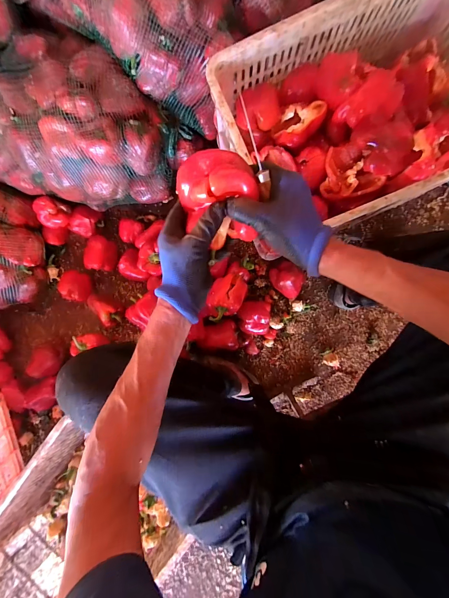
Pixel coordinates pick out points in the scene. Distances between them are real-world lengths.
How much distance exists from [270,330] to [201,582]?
2.570 ft

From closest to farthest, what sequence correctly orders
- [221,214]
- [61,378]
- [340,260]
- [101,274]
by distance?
[340,260]
[221,214]
[61,378]
[101,274]

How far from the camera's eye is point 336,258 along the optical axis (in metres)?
0.289

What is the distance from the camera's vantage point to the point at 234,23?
0.649 m

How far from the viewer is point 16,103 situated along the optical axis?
0.622m

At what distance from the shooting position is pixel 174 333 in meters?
0.335

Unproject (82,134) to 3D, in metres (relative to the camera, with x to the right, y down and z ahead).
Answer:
(-0.329, -0.381, 0.611)

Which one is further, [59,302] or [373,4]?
[59,302]

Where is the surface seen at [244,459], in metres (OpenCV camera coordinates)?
(0.029, 0.242, 0.397)

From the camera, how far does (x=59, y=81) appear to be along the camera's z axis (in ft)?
1.960

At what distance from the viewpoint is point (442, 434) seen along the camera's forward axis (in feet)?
1.161

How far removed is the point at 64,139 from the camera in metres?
0.619

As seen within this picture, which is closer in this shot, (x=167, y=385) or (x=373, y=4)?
(x=167, y=385)

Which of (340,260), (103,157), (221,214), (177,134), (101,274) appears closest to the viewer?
(340,260)

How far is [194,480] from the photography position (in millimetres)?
389

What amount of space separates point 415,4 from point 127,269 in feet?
2.897

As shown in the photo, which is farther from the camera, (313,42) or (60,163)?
(60,163)

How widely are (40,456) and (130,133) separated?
745 millimetres

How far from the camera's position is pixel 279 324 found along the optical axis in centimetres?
76.7

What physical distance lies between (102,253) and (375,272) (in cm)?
75.2

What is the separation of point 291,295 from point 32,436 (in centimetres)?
96.1

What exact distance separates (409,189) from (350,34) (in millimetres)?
358

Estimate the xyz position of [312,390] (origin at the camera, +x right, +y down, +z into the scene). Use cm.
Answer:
(25.9, 27.1, 77.7)
